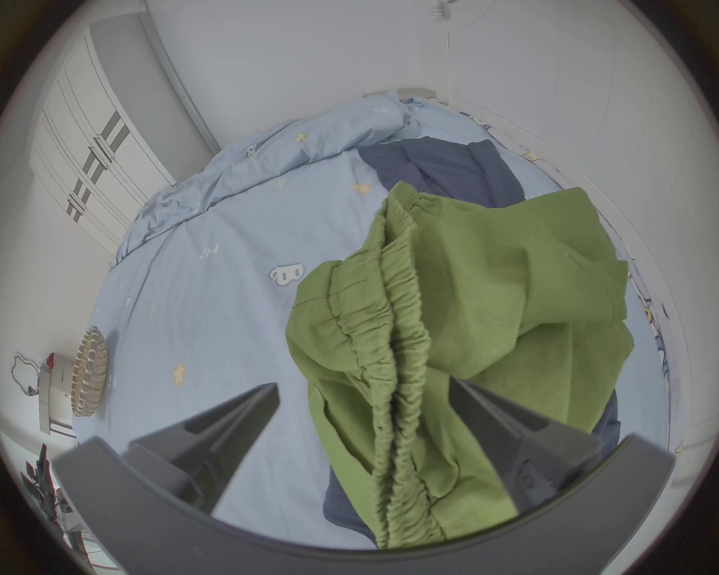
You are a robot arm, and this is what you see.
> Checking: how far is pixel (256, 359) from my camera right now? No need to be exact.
about 0.20 m
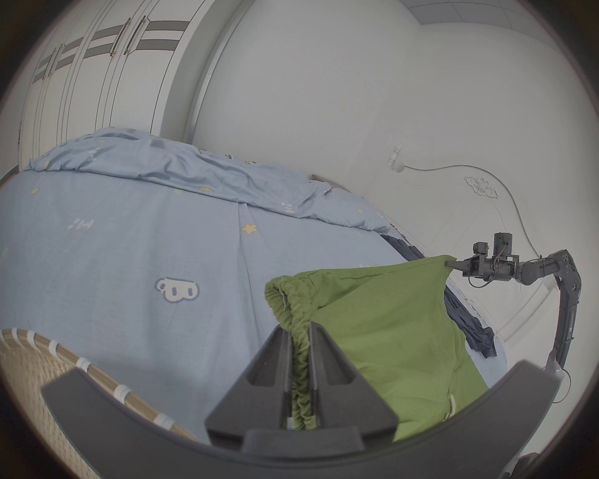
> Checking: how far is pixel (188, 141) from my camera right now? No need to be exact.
about 1.00 m
